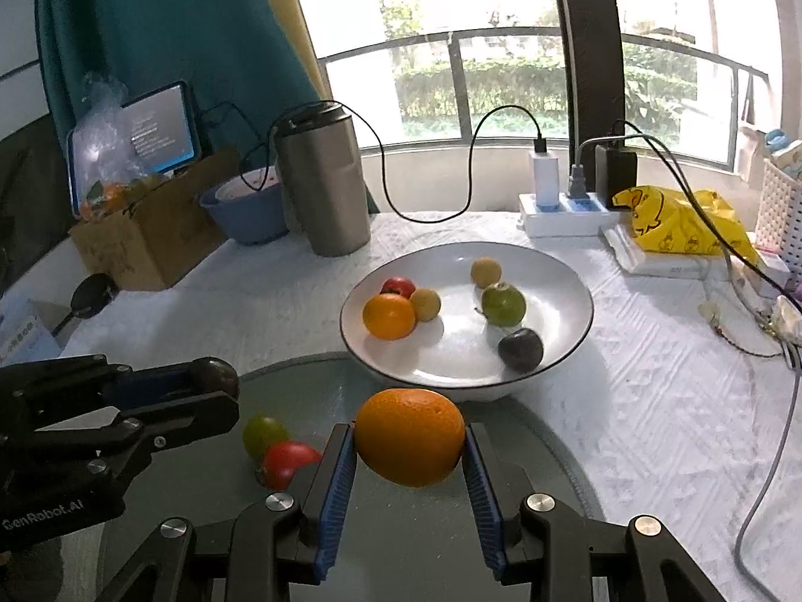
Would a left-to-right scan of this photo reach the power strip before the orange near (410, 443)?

no

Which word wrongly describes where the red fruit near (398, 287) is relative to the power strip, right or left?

right

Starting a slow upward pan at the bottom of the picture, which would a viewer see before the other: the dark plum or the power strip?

the dark plum

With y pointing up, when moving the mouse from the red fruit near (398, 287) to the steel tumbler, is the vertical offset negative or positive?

positive

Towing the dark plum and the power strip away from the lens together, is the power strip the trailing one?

no

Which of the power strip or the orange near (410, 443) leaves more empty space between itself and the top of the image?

the orange

